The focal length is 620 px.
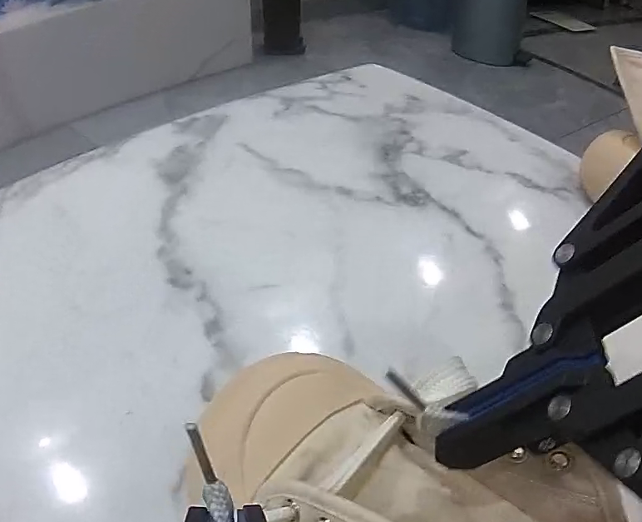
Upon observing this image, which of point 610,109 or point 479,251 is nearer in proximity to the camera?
point 479,251

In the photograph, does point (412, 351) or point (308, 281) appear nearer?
point (412, 351)

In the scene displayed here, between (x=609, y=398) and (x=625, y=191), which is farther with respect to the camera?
(x=625, y=191)

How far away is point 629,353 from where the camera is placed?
0.361 meters

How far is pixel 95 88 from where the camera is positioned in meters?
1.519

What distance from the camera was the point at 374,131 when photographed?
57.6 cm

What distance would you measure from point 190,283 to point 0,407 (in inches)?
5.60

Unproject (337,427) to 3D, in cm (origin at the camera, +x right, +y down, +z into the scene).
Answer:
(0.7, 6.2, 22.9)

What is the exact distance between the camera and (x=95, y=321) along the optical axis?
0.356 metres

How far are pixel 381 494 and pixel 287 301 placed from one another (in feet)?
0.601

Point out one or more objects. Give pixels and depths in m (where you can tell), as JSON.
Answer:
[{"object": "beige canvas lace-up shoe", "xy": [391, 476]}, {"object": "white grey-veined marble table", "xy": [15, 352], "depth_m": 0.331}]

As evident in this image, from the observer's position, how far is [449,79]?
1830 mm

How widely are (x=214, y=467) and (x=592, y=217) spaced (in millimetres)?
162

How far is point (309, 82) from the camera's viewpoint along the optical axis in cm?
66.9

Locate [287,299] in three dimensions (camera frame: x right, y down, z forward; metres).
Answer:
(-0.020, 0.023, 0.379)

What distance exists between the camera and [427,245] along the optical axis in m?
0.433

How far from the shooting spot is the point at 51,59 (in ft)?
4.569

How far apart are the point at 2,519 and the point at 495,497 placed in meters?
0.221
